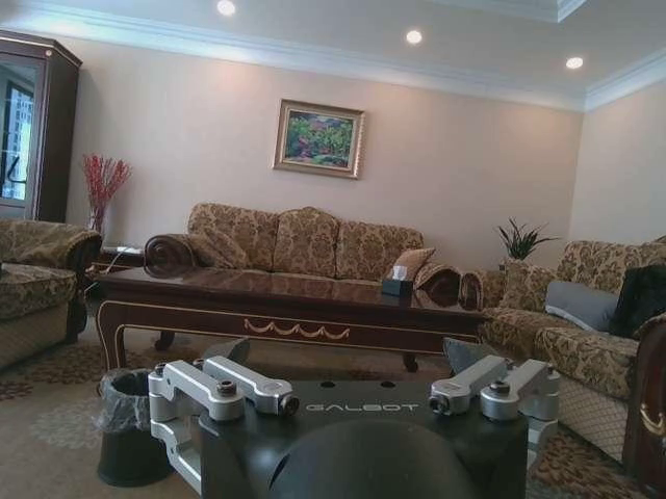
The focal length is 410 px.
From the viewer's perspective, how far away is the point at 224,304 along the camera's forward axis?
5.687 ft

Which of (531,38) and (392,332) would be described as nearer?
(392,332)

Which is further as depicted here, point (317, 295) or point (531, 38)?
point (531, 38)

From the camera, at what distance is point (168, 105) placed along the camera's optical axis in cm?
370.3

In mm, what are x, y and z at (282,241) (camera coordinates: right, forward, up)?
(-389, 3533, 90)

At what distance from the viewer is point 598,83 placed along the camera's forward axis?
3848mm

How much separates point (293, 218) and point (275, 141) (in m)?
0.790

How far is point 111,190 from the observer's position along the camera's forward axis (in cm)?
358.6

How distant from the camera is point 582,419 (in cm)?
175.0

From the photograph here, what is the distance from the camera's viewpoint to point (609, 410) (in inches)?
63.32

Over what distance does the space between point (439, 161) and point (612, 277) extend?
6.374ft

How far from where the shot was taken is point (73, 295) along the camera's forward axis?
7.430ft

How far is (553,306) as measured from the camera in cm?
239.6

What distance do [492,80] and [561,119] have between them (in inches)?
31.88

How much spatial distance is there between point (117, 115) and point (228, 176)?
1124 millimetres

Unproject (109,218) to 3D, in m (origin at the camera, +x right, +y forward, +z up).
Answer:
(-1.978, 3.688, 0.303)

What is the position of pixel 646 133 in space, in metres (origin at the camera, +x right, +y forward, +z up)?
(2.633, 3.333, 0.980)

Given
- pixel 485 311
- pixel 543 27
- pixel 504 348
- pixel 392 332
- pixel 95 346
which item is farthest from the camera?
pixel 543 27

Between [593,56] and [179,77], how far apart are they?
3605 mm

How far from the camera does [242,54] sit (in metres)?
3.745

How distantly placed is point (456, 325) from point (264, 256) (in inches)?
79.57

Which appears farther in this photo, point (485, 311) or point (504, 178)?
point (504, 178)

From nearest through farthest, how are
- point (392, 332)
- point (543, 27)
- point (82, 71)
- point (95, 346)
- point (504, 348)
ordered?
point (392, 332), point (504, 348), point (95, 346), point (543, 27), point (82, 71)
